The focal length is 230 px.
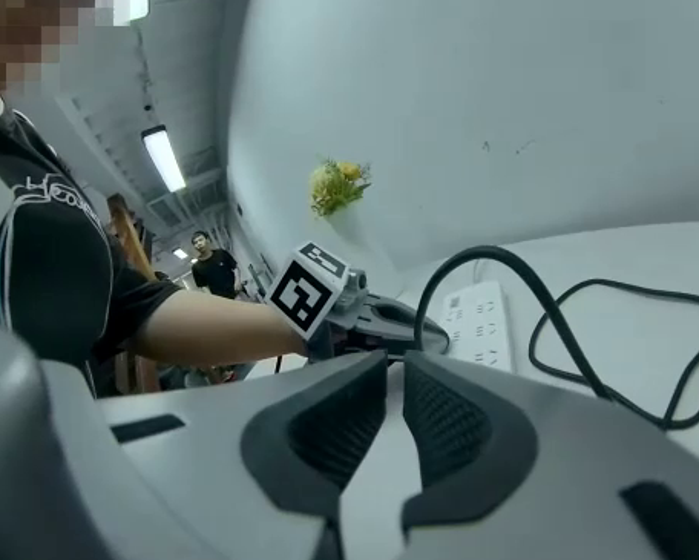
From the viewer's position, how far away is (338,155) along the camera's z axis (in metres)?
0.746

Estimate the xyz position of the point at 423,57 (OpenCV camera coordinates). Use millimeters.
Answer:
(140, -463, 332)

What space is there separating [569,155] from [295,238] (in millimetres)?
1560

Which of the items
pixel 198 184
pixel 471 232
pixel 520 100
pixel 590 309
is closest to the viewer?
pixel 590 309

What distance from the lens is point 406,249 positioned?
0.728 meters

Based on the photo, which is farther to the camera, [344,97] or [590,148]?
[344,97]

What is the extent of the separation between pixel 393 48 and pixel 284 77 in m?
0.611

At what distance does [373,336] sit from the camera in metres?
0.234

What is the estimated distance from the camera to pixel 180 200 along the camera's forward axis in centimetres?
280.8

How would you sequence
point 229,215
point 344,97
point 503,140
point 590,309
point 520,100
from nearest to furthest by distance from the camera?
point 590,309
point 520,100
point 503,140
point 344,97
point 229,215

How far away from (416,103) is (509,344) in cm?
51.8

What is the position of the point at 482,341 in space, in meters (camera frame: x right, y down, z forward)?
(0.138, 0.070, 0.222)

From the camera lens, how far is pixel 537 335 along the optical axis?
0.207m

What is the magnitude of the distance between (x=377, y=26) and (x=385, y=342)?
669 mm

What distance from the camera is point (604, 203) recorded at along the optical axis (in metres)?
0.234

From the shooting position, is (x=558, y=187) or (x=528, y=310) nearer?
(x=528, y=310)

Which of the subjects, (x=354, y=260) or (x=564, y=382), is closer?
(x=564, y=382)

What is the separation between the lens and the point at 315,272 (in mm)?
217

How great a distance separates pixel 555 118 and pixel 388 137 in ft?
1.334

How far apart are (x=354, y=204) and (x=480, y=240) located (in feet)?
1.019

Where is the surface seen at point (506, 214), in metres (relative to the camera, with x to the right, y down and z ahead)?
(0.328, -0.131, 0.402)

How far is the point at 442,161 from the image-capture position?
45.5 centimetres

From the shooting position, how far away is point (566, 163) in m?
0.255
